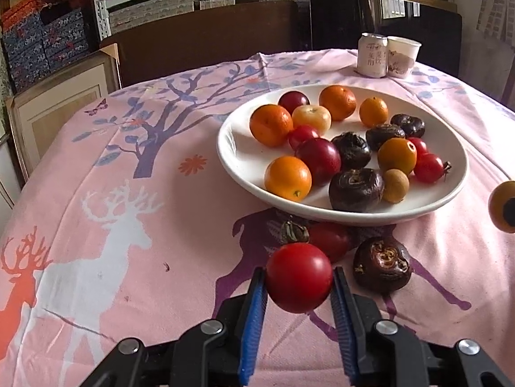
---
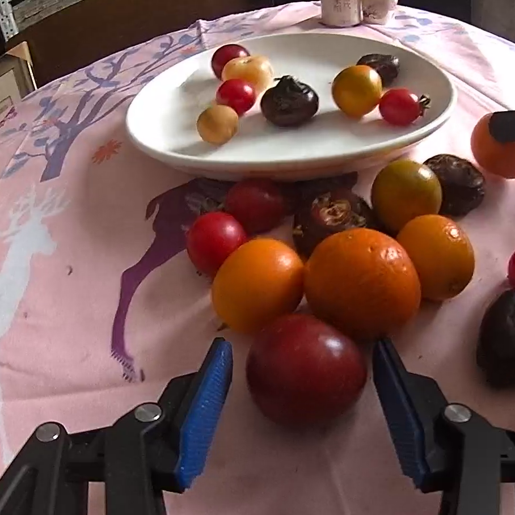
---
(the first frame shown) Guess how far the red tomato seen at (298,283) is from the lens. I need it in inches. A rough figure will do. 4
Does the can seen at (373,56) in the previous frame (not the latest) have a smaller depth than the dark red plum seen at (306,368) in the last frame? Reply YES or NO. NO
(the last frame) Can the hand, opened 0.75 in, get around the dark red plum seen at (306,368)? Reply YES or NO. NO
